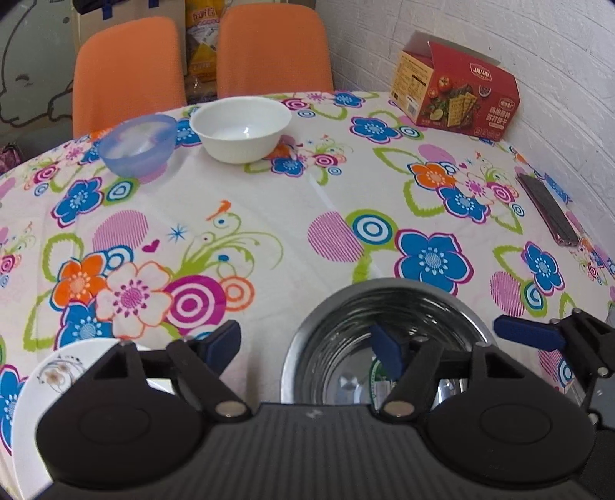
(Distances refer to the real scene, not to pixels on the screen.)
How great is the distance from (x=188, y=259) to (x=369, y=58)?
939 mm

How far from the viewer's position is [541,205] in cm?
35.3

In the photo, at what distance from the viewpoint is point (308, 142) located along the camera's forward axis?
1.161 feet

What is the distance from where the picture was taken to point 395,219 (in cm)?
28.6

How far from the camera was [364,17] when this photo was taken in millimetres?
734

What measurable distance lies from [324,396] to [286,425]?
12.9 cm

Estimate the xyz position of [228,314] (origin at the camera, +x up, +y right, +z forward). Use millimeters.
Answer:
(-43, -66, 202)

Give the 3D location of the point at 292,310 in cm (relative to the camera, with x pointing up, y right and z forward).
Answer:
(-4.1, -1.9, 21.1)

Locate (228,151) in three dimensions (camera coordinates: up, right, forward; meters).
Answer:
(0.108, -0.092, 0.274)

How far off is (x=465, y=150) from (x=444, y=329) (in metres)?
0.379

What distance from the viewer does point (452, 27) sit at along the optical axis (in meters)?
0.479

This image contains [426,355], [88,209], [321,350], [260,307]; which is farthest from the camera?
[88,209]

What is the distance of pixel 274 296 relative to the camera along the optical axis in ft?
0.709

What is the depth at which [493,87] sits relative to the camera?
15.09 inches

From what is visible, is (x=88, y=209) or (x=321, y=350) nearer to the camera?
(x=321, y=350)

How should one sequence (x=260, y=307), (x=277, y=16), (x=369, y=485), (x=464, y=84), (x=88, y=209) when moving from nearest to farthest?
(x=369, y=485) → (x=260, y=307) → (x=88, y=209) → (x=464, y=84) → (x=277, y=16)

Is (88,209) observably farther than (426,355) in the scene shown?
Yes

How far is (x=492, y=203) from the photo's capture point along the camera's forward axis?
340mm

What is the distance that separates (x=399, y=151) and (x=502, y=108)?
0.930ft

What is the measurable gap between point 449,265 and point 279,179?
7.77 inches

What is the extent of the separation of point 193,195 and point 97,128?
2.259ft

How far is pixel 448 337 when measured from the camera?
0.171m

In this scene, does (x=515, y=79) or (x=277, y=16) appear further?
(x=277, y=16)
